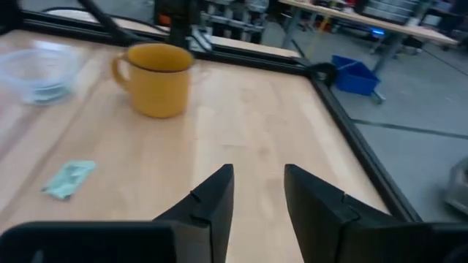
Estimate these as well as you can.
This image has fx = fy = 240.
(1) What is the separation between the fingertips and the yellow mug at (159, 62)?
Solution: 383 mm
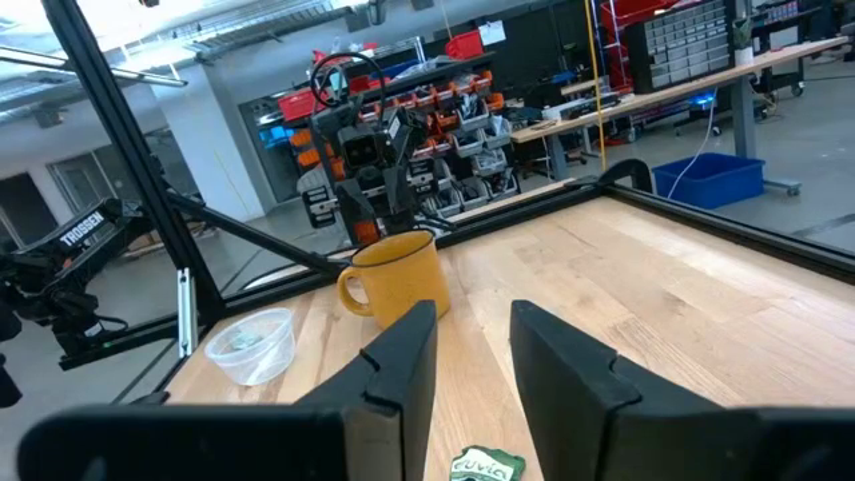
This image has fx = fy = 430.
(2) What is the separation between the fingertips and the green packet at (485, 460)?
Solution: 233 mm
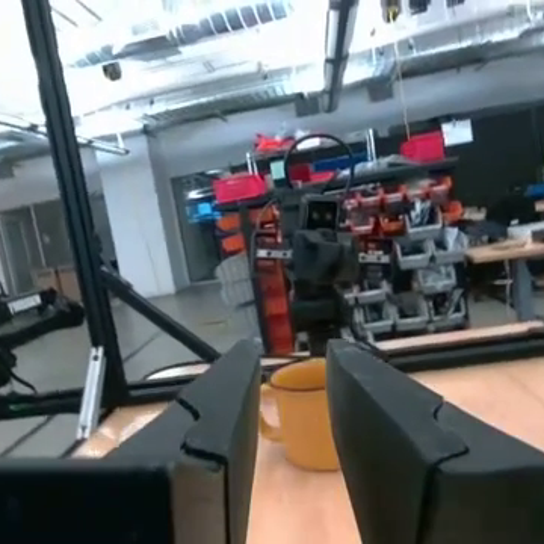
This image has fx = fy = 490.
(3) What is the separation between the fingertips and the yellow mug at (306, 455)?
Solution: 443 mm
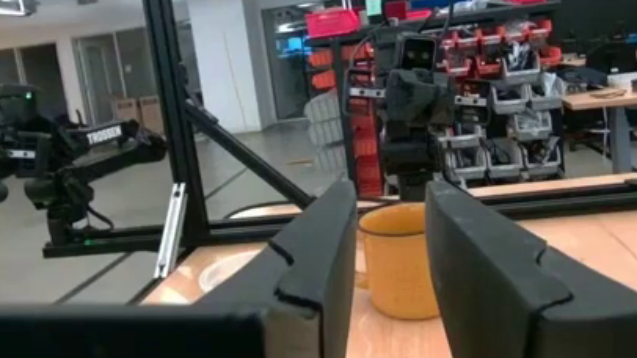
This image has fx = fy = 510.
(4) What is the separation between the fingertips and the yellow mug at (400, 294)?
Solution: 433 mm
